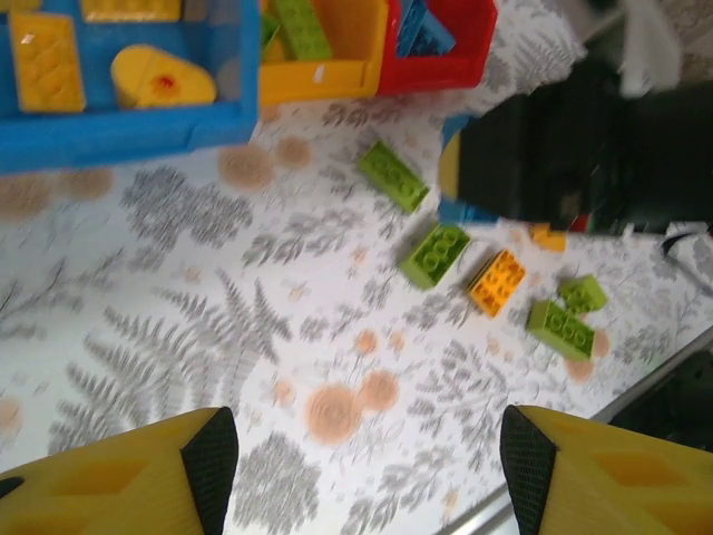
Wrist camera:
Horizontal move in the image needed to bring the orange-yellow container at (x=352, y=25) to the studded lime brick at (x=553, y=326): right.
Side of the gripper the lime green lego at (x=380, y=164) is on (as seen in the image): right
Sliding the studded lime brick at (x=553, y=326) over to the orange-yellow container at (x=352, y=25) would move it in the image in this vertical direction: up.
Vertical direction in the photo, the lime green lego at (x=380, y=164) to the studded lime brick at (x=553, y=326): down.
